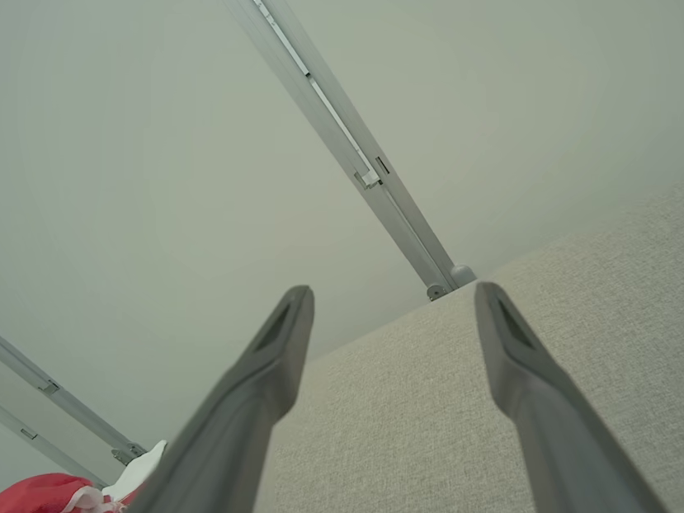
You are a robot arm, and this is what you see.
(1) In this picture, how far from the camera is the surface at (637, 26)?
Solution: 54.8 centimeters
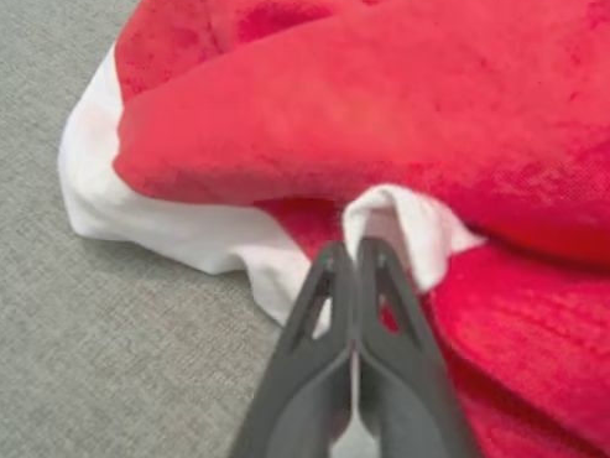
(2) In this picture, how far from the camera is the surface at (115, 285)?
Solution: 16.1 centimeters
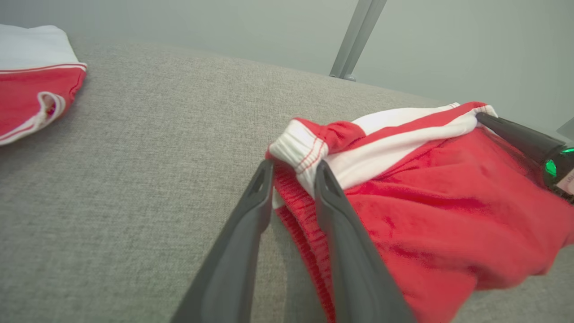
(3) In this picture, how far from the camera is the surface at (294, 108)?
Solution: 20.0 centimeters
